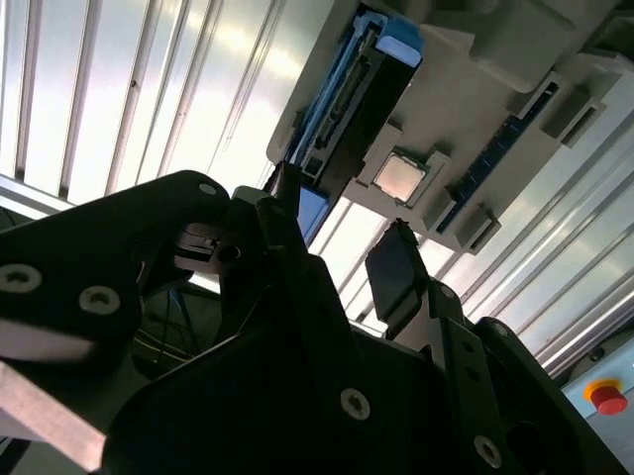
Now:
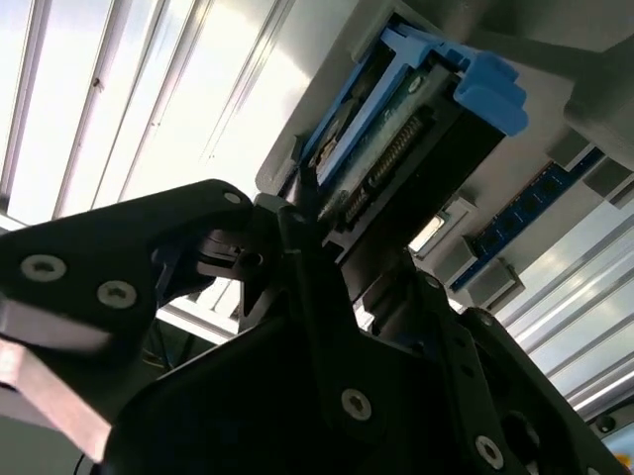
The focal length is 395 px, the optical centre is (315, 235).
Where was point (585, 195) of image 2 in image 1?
[545, 140]
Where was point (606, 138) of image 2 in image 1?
[494, 69]
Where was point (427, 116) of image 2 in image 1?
[364, 62]
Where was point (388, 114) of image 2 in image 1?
[348, 69]
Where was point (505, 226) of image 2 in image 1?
[476, 172]
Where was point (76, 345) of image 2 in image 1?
on the gripper
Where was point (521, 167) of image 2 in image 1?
[485, 121]
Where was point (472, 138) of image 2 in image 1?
[393, 73]
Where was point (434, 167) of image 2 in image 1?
[373, 96]
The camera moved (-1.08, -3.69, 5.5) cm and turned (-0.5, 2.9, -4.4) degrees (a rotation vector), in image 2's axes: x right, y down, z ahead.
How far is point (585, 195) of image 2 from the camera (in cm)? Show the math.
In image 1: (545, 140)
Lens distortion: small
With the camera's turn undone = (545, 140) rotated by (0.5, -2.9, 4.4) degrees = (526, 156)
Parallax in x = 526 - 585 = -59 px
Pixels from centre = 526 - 315 = 211 px
Depth = (focal length * move right - pixels from centre * move ahead) / parallax = (395 * (-1.08) - 211 * 5.5) / (-59) = (-426.6 - 1160.5) / (-59) = -1587.1 / (-59) = 26.9 cm
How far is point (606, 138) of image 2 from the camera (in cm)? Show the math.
In image 1: (494, 69)
Lens distortion: small
With the camera's turn undone = (494, 69) rotated by (0.5, -2.9, 4.4) degrees = (483, 82)
Parallax in x = 483 - 606 = -123 px
Pixels from centre = 483 - 315 = 168 px
Depth = (focal length * move right - pixels from centre * move ahead) / parallax = (395 * (-1.08) - 168 * 5.5) / (-123) = (-426.6 - 924) / (-123) = -1350.6 / (-123) = 11.0 cm
